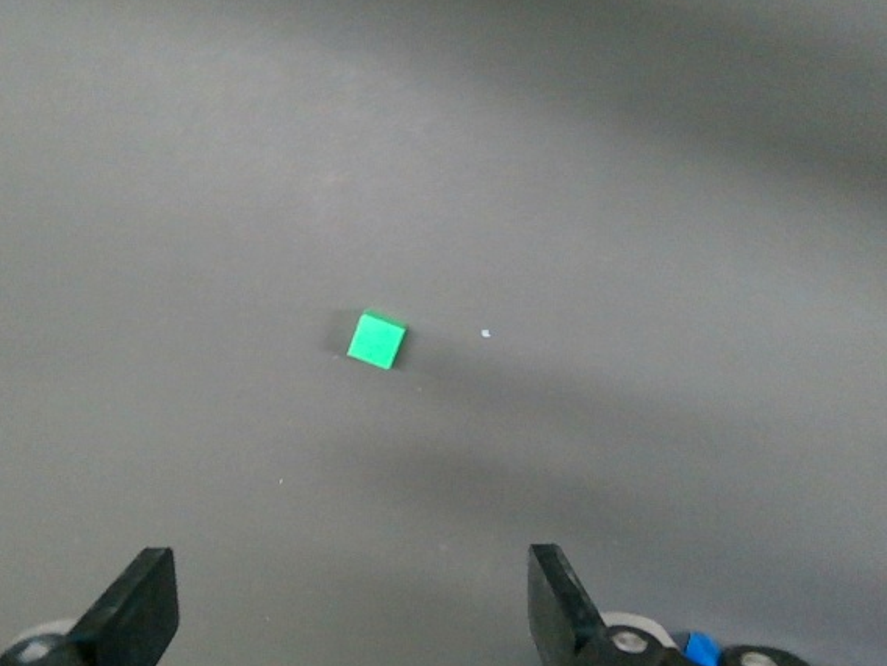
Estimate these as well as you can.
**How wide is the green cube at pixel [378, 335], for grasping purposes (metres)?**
0.038 metres

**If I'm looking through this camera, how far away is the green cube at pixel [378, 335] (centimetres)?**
49.5 centimetres

